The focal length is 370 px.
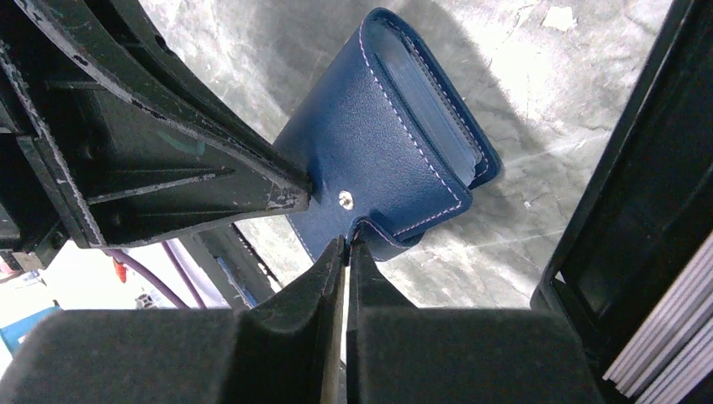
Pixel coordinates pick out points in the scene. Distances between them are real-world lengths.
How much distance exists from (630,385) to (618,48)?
83mm

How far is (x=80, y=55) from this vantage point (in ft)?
0.32

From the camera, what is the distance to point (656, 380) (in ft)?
0.22

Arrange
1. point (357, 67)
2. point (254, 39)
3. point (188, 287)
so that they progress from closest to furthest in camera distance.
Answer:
point (357, 67), point (254, 39), point (188, 287)

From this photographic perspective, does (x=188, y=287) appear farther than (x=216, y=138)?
Yes

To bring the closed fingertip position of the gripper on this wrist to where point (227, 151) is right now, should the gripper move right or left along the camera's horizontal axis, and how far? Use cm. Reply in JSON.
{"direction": "left", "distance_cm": 4.4}

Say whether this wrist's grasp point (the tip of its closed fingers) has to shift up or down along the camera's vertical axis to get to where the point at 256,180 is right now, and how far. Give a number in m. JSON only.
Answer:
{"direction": "up", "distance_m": 0.027}

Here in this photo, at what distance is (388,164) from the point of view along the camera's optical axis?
128 mm

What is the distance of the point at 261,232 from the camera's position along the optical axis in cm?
28.3

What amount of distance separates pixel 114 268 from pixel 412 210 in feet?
2.98

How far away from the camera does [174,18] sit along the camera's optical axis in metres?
0.24

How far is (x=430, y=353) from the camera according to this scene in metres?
0.03

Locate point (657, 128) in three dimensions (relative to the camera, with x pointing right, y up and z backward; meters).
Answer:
(0.058, 0.014, -0.071)

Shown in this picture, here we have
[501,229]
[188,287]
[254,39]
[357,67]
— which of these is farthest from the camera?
[188,287]

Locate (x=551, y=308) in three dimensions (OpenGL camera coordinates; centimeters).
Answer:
(5.0, -2.9, -9.7)

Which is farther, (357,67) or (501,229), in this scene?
(501,229)

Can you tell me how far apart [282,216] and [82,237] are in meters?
0.13

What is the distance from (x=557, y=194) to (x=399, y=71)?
0.222ft

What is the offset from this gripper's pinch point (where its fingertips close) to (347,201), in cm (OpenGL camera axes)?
(-0.1, 1.8, -0.2)

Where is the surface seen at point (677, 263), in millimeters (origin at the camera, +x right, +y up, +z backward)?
(59, -12, -68)

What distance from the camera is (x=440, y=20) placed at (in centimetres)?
12.6

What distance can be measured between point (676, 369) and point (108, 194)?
0.16 meters

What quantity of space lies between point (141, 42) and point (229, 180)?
0.184 ft

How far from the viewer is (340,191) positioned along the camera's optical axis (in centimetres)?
15.3

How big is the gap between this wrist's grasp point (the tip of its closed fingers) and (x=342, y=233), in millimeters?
14

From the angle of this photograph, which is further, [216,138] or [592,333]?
[216,138]

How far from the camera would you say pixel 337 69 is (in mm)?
131
